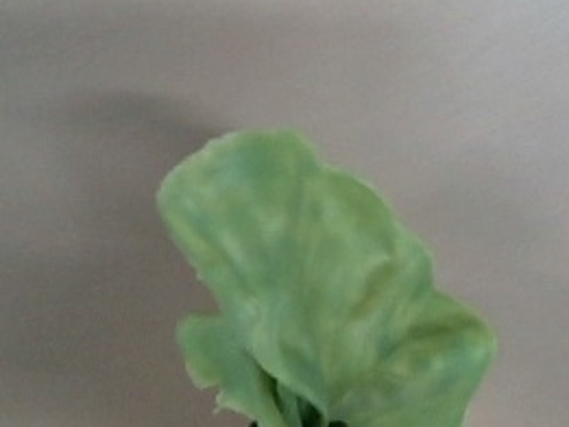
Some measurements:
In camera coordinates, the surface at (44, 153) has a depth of 24.6cm.
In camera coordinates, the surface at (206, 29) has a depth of 23.3cm.
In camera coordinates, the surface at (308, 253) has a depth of 15.7cm.
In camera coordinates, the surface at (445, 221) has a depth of 24.1cm.
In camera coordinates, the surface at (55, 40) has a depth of 23.8cm.
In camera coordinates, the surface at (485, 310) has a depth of 24.6cm.
